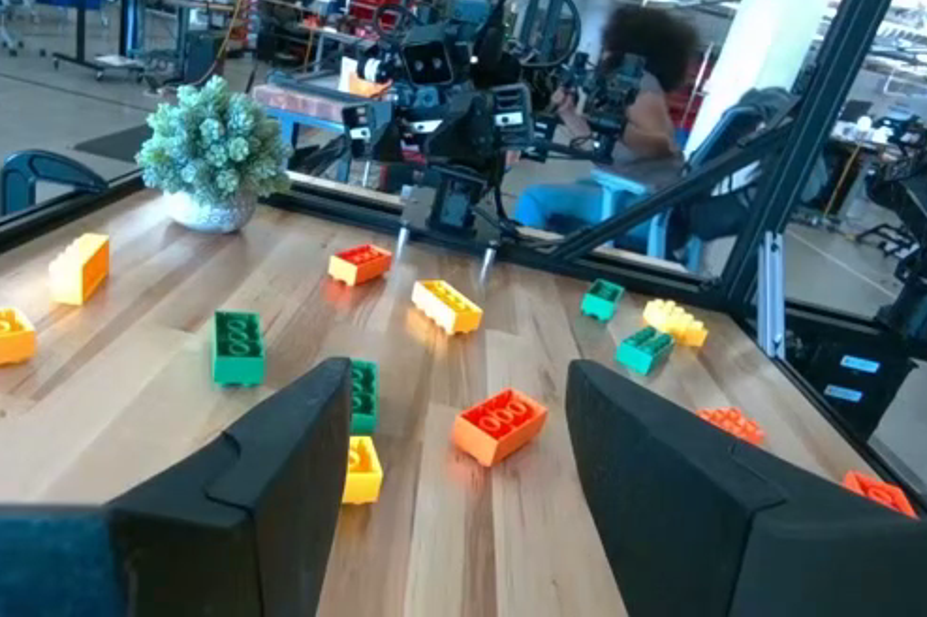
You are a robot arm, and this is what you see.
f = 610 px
If the photo were cut vertically halfway between the orange-red block at (495, 427) and the green block at (235, 324), would the green block at (235, 324) be on the left or right piece?
left

From the viewpoint of someone standing in front of the camera but facing away from the lens, on which side, left or right, does the orange-red block at (495, 427) sit relative to the green block at (235, 324)?
right

